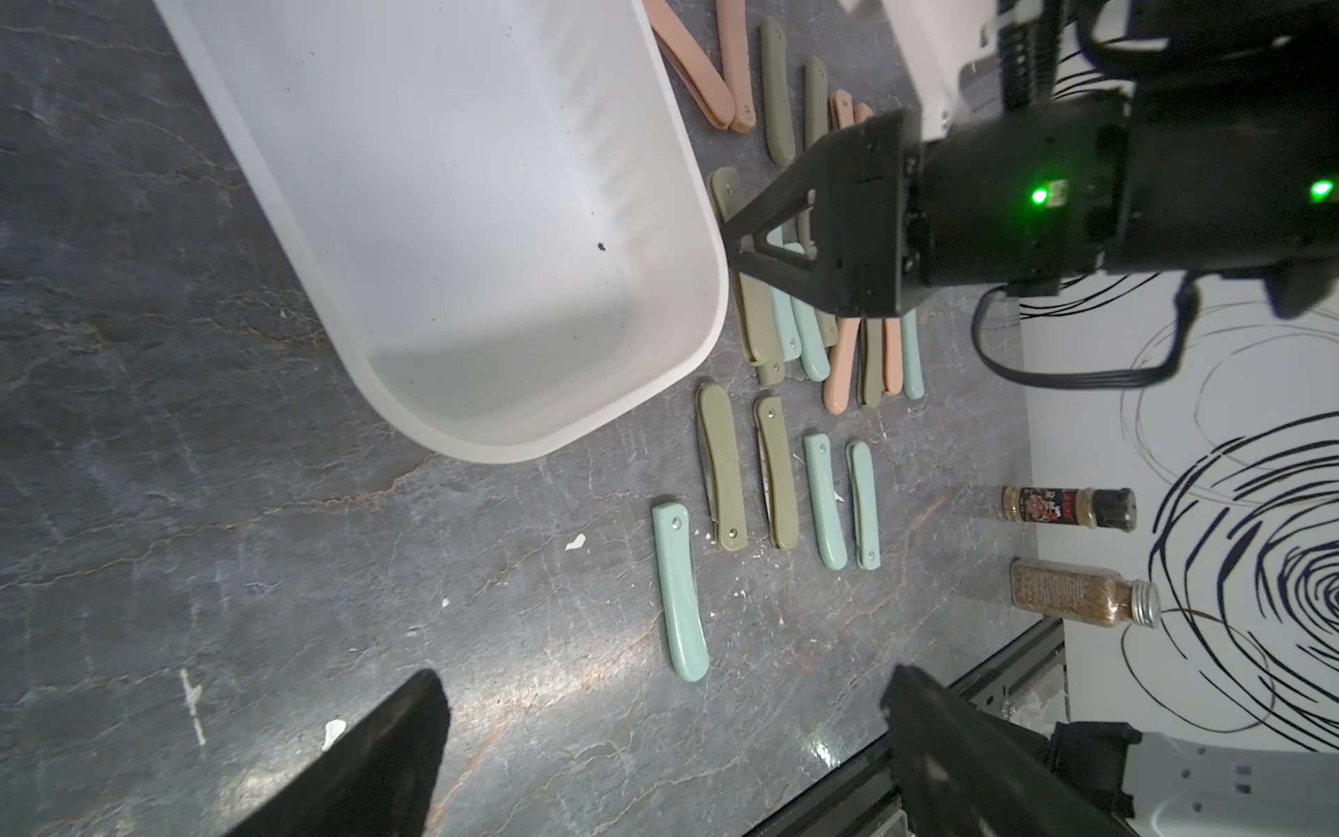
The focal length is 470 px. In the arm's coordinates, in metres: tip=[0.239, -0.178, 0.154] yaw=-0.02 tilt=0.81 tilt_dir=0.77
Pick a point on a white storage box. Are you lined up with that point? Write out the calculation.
White storage box: pixel (462, 149)
Where the gripper would land, going straight down: (472, 562)
Offset right in the image ≈ -0.009 m
Offset up in the image ≈ 0.180 m
Image right, in the arm's axes = (cos(yaw), sin(yaw)) = (cos(-0.02), sin(-0.02)) = (1.000, -0.020)
Image up, in the arm's axes = (-sin(yaw), cos(yaw)) = (0.020, 1.000)
Move = offset right · image right + offset up · image up = -0.009 · (1.000, -0.020) + 0.180 · (0.020, 1.000) = (-0.005, 0.180) m
New position = tip + move = (0.239, -0.178) + (-0.005, 0.180) = (0.234, 0.002) m
Length of the move = √((-0.005)² + 0.180²) = 0.180 m
Lined up (within 0.02 m)? 0.180 ≥ 0.02, so no
